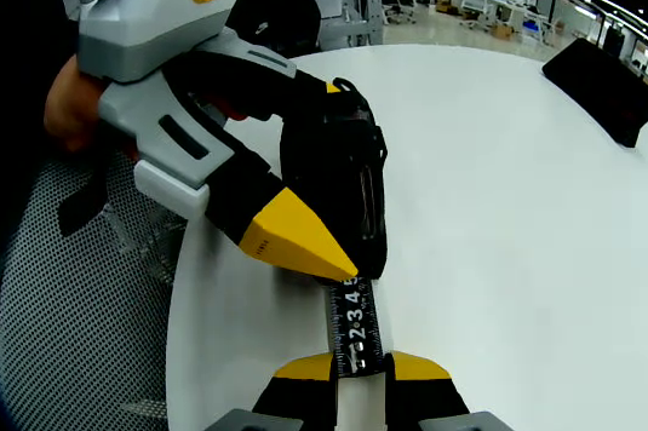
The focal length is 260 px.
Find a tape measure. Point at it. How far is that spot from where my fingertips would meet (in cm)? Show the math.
Where the fingertips would meet: at (369, 342), depth ≈ 12.5 cm
Tape measure: at (357, 351), depth ≈ 10.4 cm
Forward = object depth - fingertip depth = 10.4 - 12.5 = -2.1 cm
Right of the fingertips ≈ -0.6 cm
Down from the fingertips ≈ -0.6 cm
Straight-line distance = √(forward² + right² + down²) = √((-2.1)² + (-0.6)² + (-0.6)²) = 2.3 cm
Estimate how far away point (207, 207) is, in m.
0.09
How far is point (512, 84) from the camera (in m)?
0.30
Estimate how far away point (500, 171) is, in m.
0.19
